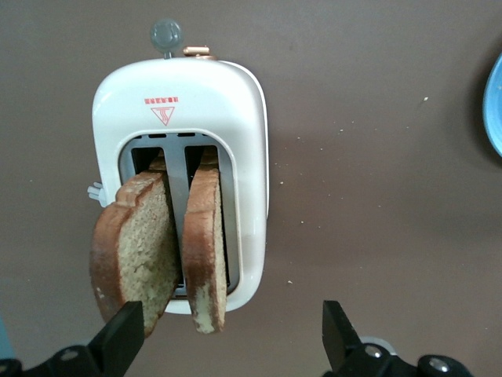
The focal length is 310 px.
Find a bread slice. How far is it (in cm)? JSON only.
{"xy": [202, 253], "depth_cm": 17.3}
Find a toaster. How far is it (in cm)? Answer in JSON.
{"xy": [175, 106], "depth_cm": 21.2}
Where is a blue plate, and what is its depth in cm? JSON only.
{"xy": [490, 115], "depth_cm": 34.4}
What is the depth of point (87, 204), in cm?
42.5
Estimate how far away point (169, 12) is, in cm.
33.7
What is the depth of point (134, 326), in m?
0.139
